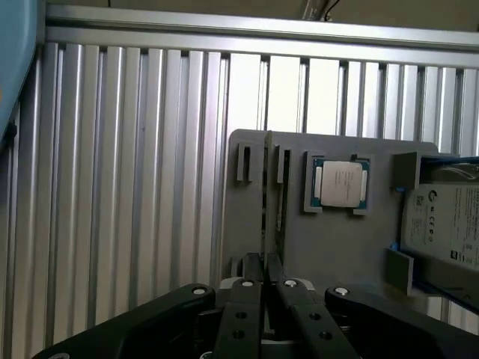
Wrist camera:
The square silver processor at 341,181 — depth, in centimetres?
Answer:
About 27.3 centimetres from the camera.
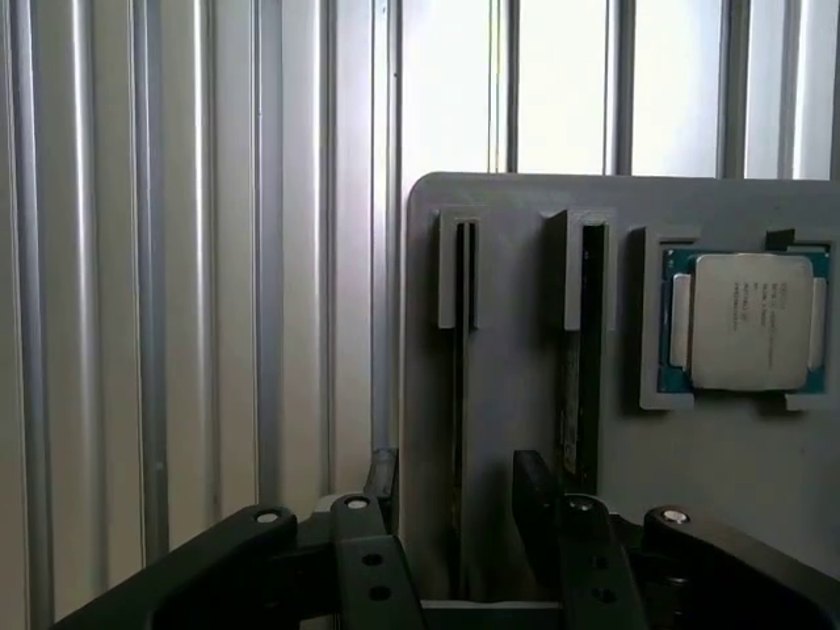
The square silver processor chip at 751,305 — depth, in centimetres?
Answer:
About 15.7 centimetres from the camera.
